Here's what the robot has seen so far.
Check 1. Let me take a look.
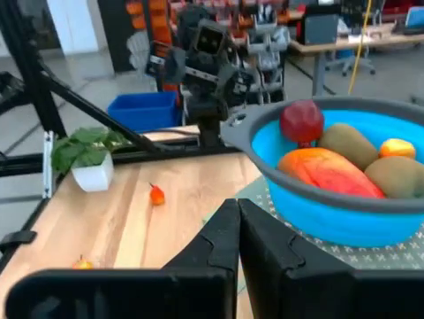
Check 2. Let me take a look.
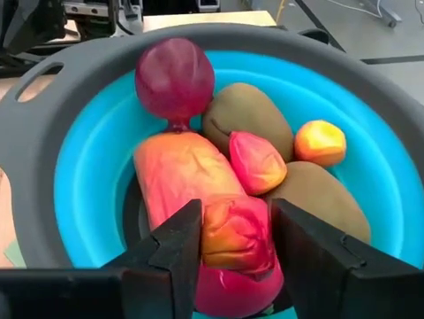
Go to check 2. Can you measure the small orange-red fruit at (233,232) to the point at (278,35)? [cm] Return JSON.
{"value_cm": 15.1}
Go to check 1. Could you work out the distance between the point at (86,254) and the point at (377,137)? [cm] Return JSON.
{"value_cm": 45.9}
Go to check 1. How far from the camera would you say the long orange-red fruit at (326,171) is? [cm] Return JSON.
{"value_cm": 25.5}
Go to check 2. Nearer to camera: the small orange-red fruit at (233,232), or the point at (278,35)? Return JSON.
{"value": "small orange-red fruit at (233,232)"}
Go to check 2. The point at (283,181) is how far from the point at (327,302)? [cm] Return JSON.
{"value_cm": 9.1}
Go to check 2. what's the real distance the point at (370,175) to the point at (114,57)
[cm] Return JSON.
{"value_cm": 16.6}
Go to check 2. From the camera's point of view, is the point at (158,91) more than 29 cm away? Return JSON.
{"value": false}
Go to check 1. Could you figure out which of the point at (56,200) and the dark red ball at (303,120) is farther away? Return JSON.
{"value": "point at (56,200)"}
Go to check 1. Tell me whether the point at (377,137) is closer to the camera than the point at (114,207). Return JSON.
{"value": true}
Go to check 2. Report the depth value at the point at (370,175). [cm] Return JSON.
{"value_cm": 16.9}
